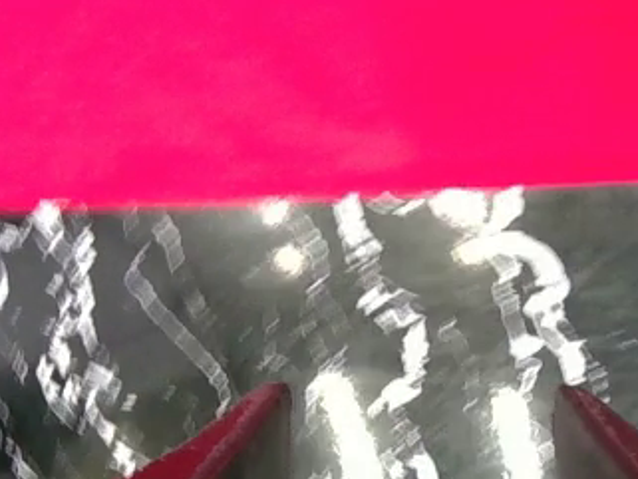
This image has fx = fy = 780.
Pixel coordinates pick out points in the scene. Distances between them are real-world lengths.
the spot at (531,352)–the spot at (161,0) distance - 6 in
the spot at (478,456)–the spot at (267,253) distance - 4 in
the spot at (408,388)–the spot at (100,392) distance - 6 in
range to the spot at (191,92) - 10 in
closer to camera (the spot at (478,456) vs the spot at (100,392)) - the spot at (478,456)
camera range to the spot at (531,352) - 10 in
